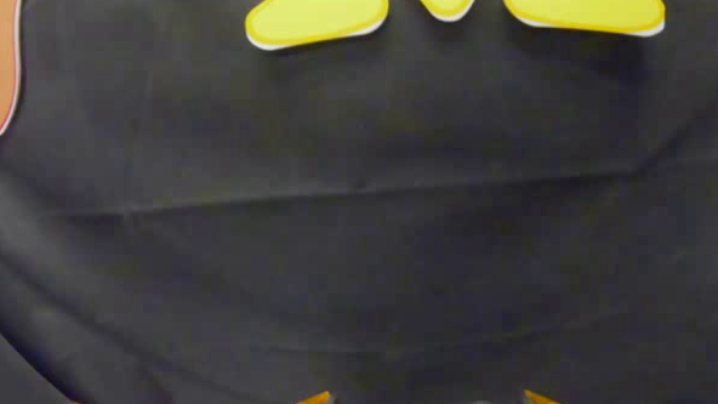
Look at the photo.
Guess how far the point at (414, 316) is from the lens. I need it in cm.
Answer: From the viewpoint of this photo, the point at (414, 316) is 50.1 centimeters away.
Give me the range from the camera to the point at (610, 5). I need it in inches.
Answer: The estimated depth of the point at (610, 5) from the camera is 10.2 inches.
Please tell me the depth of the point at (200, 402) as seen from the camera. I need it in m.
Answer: The estimated depth of the point at (200, 402) from the camera is 0.699 meters.
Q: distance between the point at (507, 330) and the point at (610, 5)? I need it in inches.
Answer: A straight line from the point at (507, 330) to the point at (610, 5) would be 19.6 inches long.
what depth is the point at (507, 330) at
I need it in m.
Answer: The point at (507, 330) lies at roughly 0.505 meters from the camera.
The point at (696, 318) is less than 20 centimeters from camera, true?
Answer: No
